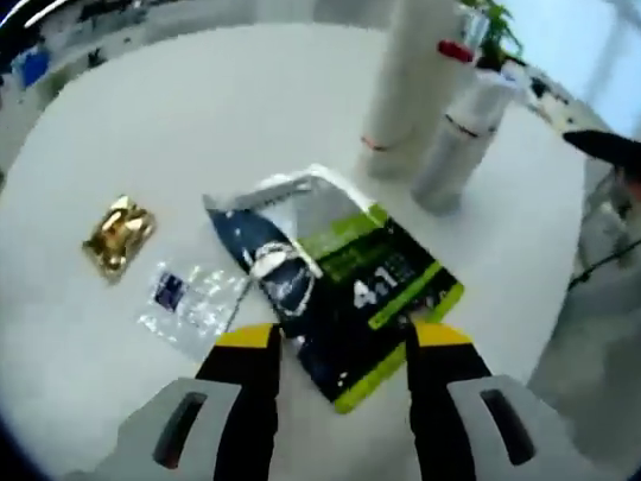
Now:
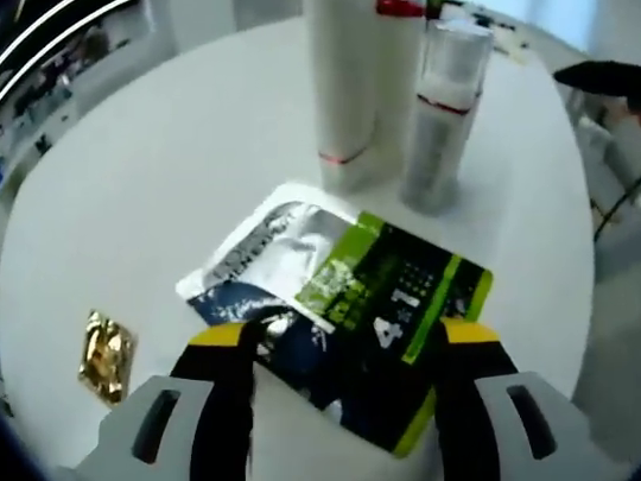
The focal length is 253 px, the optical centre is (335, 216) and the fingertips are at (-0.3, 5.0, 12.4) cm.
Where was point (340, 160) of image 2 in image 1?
[375, 147]
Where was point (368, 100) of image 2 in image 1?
[410, 110]
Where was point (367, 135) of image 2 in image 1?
[403, 135]
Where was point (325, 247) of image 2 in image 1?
[335, 217]
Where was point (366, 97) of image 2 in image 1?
[409, 108]
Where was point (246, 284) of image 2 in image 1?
[262, 218]
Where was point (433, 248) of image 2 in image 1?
[421, 250]
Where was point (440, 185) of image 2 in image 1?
[445, 191]
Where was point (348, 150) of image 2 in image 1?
[384, 141]
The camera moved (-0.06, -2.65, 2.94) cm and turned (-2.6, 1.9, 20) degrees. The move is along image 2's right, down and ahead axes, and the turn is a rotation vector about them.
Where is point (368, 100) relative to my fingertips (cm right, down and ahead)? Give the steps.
In image 1: (410, 110)
Lens distortion: too large to triangulate
Depth by eye ~ 13.4 cm
Right of the camera ~ 1.9 cm
Down from the camera ~ -6.7 cm
From the fingertips = (right, down, depth) - fingertips = (1.9, -6.7, 13.4) - (-0.3, 5.0, 12.4) = (2.2, -11.7, 1.0) cm
Between the fingers? no
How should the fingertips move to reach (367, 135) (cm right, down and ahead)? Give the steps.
In image 1: (403, 135)
Lens distortion: too large to triangulate
Depth by eye ~ 15.2 cm
Right of the camera ~ 2.0 cm
Down from the camera ~ -5.0 cm
From the fingertips = (right, down, depth) - fingertips = (2.0, -5.0, 15.2) - (-0.3, 5.0, 12.4) = (2.3, -10.0, 2.8) cm
Between the fingers? no
